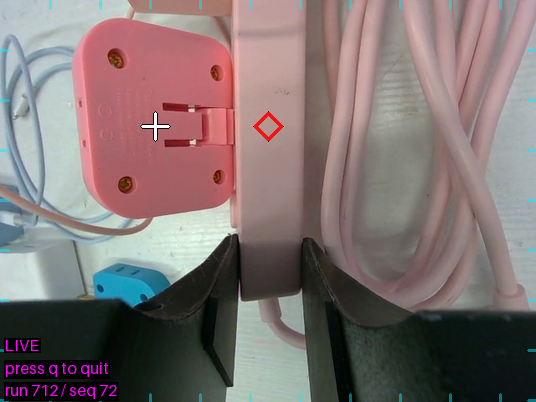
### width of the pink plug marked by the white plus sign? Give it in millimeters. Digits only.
54

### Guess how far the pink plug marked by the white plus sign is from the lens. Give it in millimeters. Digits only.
116

